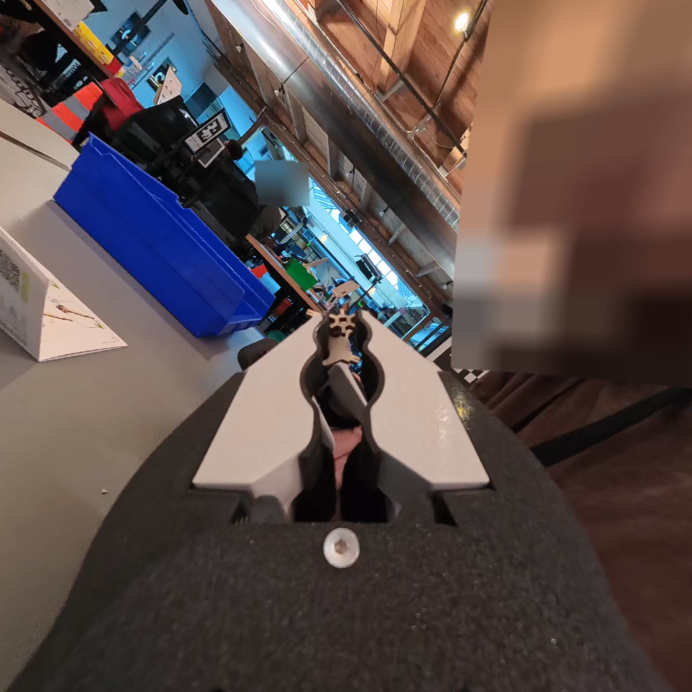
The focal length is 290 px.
1. Guess how far the blue bin at (157, 239) is from the lens. Measure in mm. Use a full sentence.
The blue bin at (157, 239) sits 397 mm from the camera.
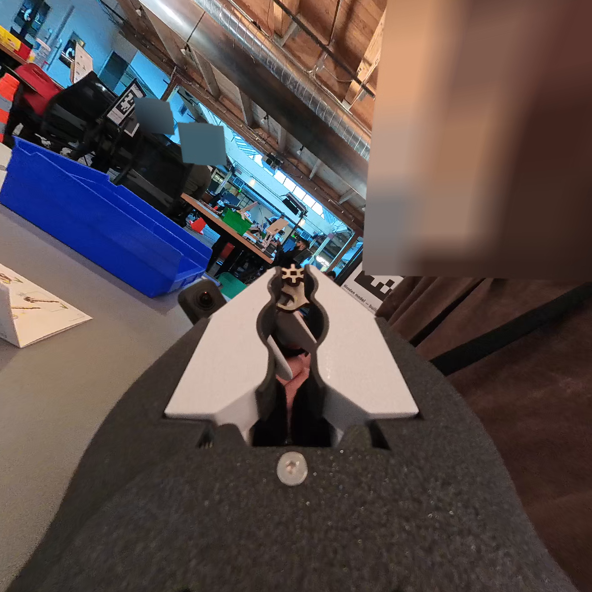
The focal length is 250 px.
2. Guess how far the folded instruction sheet at (35, 307) is from the lens. Measure in mm. Use a full sentence.
The folded instruction sheet at (35, 307) sits 262 mm from the camera.
